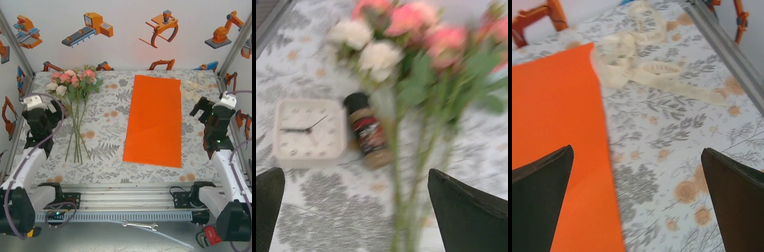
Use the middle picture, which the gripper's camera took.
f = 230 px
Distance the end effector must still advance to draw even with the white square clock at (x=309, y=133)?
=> around 4.7in
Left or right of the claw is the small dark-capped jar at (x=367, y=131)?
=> right
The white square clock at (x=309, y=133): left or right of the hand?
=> left
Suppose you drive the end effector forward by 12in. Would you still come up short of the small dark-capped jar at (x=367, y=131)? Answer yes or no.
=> no
